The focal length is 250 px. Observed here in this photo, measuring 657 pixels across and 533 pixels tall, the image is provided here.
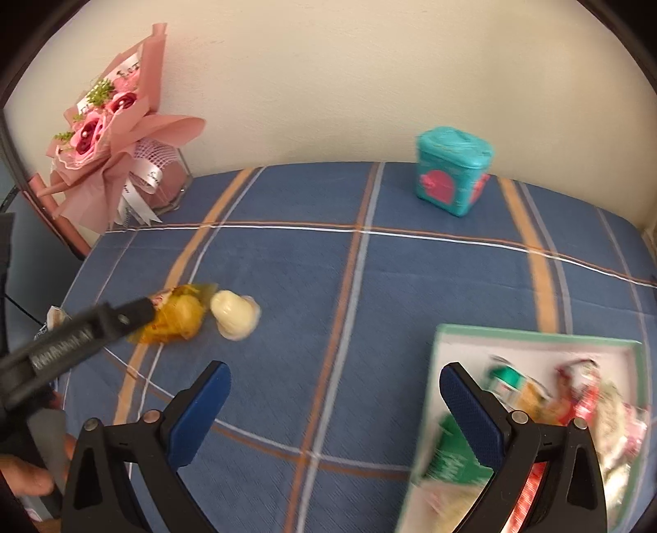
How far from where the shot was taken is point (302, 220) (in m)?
0.296

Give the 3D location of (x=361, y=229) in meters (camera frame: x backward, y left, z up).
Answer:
(-0.274, -0.032, 0.066)

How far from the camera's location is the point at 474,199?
0.877 ft

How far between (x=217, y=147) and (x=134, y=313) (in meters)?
0.427

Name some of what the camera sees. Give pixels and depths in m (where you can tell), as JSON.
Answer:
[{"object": "cup", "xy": [234, 314], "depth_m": 0.213}, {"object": "pink flower bouquet", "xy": [111, 135]}, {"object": "cake", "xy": [181, 316], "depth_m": 0.211}, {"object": "teal box", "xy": [452, 170], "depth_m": 0.226}, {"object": "green-rimmed white tray", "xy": [534, 336], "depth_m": 0.159}]

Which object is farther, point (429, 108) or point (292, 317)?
point (429, 108)

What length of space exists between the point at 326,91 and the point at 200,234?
289 millimetres

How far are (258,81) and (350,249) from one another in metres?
0.329

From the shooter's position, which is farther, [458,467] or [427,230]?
[427,230]

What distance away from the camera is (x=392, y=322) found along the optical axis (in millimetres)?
213

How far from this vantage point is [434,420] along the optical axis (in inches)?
6.39

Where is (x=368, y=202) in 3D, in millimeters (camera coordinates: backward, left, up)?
(-298, -44, 107)

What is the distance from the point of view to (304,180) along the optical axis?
13.60 inches

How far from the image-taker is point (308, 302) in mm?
237

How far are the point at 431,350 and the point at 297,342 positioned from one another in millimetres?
116

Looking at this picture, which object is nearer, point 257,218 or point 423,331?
point 423,331

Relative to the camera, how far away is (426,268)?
23.6cm

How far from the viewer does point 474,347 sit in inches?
7.30
